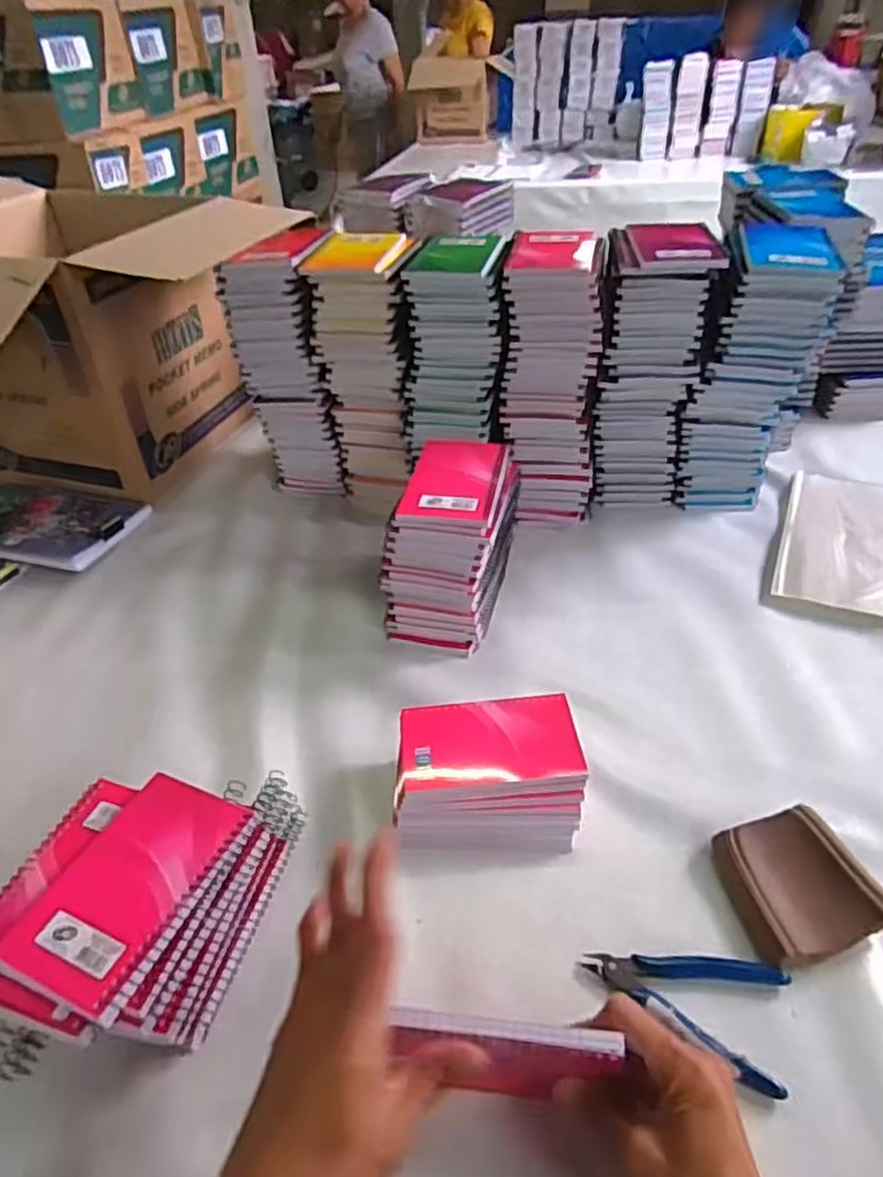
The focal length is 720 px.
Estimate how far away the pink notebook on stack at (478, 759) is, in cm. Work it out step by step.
Edges: (397, 761), (581, 743)
True span across the view ≈ 13.7 cm
Apparent span = sqrt((581 - 397)^2 + (761 - 743)^2) = 185 px
Depth = focal length * true span / apparent span = 720 * 13.7 / 185 = 53.3 cm
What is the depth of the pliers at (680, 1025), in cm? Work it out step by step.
Edges: (592, 955), (776, 1100)
True span across the view ≈ 14.3 cm
Apparent span = sqrt((776 - 592)^2 + (1100 - 955)^2) = 234 px
Depth = focal length * true span / apparent span = 720 * 14.3 / 234 = 44.0 cm
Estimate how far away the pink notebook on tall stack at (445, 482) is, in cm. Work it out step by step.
Edges: (404, 488), (503, 488)
True span across the view ≈ 9.1 cm
Apparent span = 503 - 404 = 99 px
Depth = focal length * true span / apparent span = 720 * 9.1 / 99 = 66.2 cm
